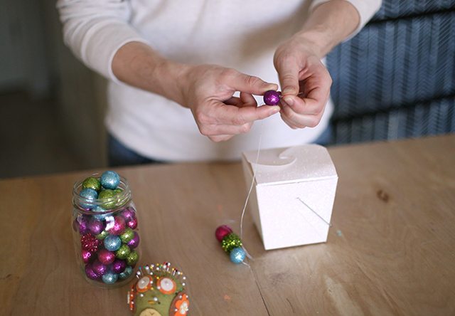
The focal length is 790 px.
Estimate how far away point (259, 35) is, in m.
1.073
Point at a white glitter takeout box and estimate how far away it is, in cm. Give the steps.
Pixel: (291, 194)
Endpoints: (287, 148), (295, 245)
Size in the image = √((295 − 287)² + (245 − 148)²) = 97 px
True size ≈ 11.3 cm
Depth = focal length × true size / size in the image = 790 × 11.3 / 97 = 92.0 cm
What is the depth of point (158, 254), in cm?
93.0
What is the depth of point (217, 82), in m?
0.891
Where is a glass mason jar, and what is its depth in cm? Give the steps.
Pixel: (104, 230)
Endpoints: (97, 173), (111, 287)
Size in the image = √((111 − 97)² + (287 − 173)²) = 115 px
True size ≈ 12.5 cm
Depth = focal length × true size / size in the image = 790 × 12.5 / 115 = 85.9 cm
